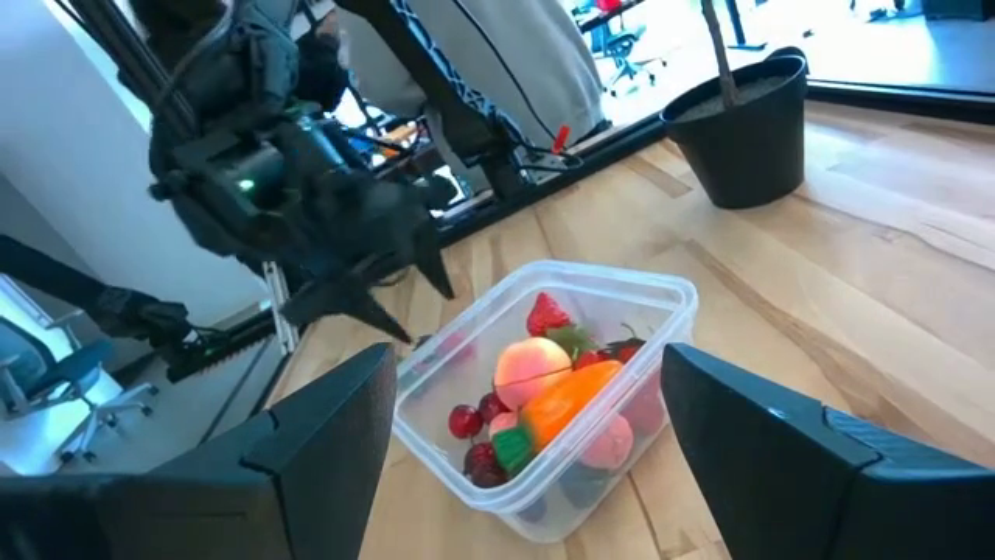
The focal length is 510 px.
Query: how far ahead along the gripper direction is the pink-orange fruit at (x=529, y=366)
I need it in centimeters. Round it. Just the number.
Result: 18
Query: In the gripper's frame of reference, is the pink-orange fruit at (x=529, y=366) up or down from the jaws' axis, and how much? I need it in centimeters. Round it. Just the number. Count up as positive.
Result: -11
